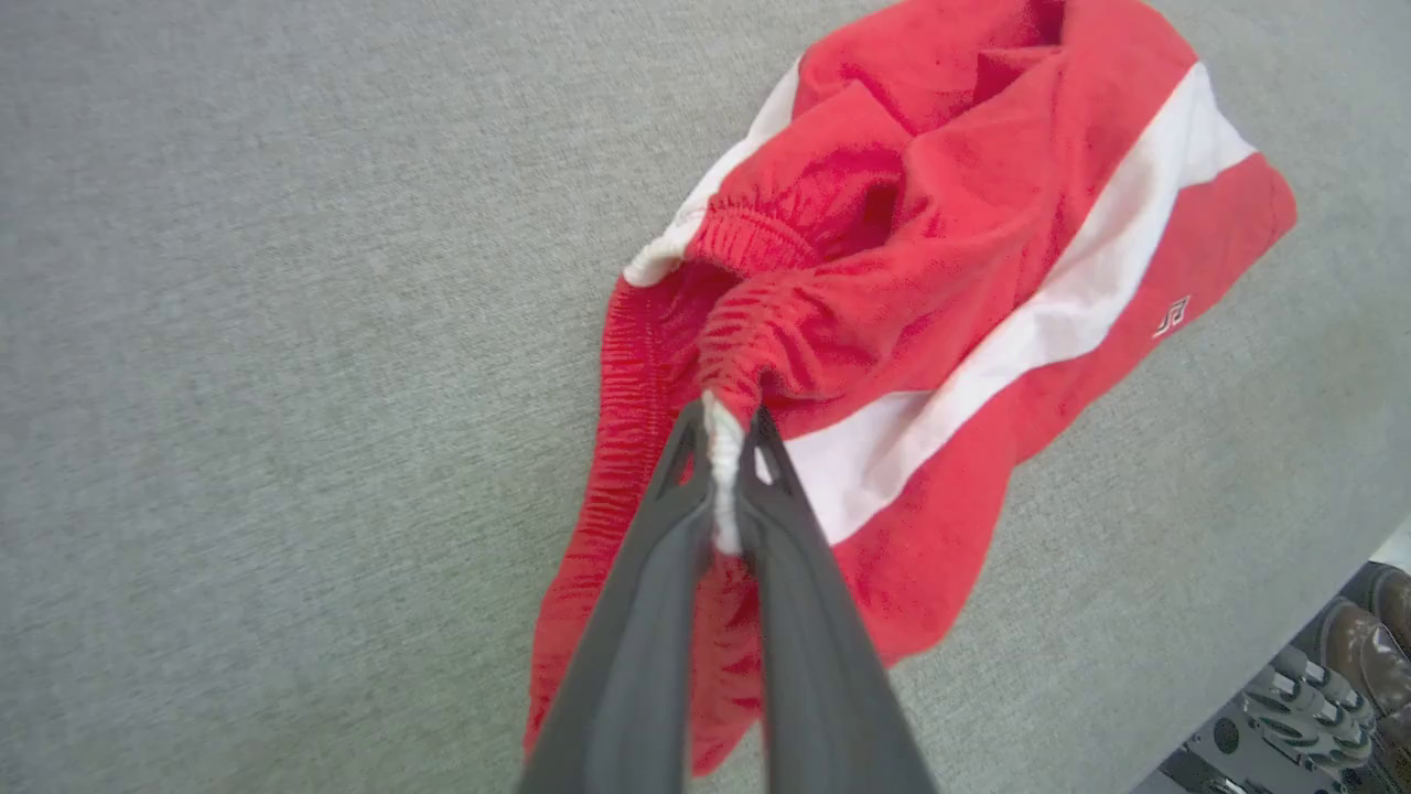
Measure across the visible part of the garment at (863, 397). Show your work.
Actual size: about 11.3 cm
Edge pixels: (667, 230), (998, 512)
Size in pixels = sqrt((998 - 667)^2 + (512 - 230)^2) = 435 px
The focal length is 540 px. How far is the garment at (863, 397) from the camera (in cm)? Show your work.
Depth = focal length * actual size / size in pixels = 540 * 11.3 / 435 = 14.0 cm
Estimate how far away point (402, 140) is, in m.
0.17
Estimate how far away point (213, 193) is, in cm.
15.3
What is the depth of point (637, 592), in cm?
7.1
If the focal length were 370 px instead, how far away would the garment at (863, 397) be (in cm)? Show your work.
Depth = focal length * actual size / size in pixels = 370 * 11.3 / 435 = 9.6 cm
